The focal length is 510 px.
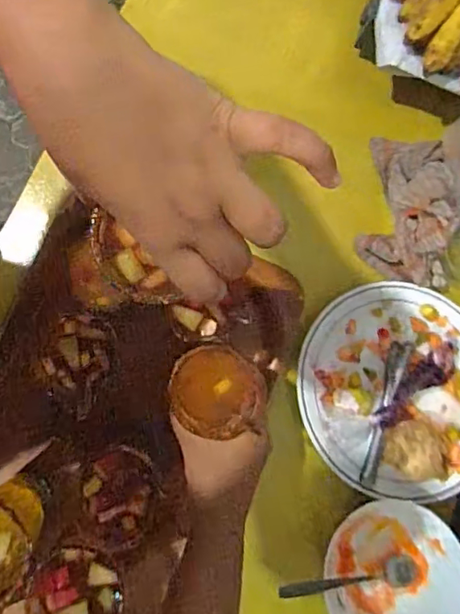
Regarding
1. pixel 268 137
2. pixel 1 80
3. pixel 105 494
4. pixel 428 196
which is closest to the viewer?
pixel 268 137

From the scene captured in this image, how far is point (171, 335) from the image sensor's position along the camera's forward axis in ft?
1.672

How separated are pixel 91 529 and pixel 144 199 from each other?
0.362 m

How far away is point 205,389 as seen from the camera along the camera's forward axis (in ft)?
1.678

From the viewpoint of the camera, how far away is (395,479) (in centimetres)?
61.0

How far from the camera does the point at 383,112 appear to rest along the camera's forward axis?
2.133 ft

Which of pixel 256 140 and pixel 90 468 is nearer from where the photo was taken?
pixel 256 140

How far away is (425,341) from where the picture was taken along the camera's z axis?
2.033ft

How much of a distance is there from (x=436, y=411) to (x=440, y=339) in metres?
0.077

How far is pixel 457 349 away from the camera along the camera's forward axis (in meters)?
0.625

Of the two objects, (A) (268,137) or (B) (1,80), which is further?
(B) (1,80)

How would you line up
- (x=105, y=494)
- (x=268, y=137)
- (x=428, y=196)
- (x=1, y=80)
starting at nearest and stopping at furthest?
(x=268, y=137), (x=105, y=494), (x=428, y=196), (x=1, y=80)

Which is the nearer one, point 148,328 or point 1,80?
point 148,328

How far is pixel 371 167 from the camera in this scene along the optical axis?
2.086ft

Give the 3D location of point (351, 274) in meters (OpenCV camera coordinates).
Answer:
(0.145, -0.048, 0.641)

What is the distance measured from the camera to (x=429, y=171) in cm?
59.2

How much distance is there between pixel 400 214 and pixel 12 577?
52.4 centimetres

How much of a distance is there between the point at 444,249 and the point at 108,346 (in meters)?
0.375

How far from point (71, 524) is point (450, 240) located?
1.550 ft

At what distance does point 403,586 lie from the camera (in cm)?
62.5

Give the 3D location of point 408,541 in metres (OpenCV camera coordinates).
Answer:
(0.184, 0.232, 0.628)

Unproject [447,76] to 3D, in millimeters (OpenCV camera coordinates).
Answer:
(247, -263, 553)

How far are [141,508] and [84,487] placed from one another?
0.054 meters
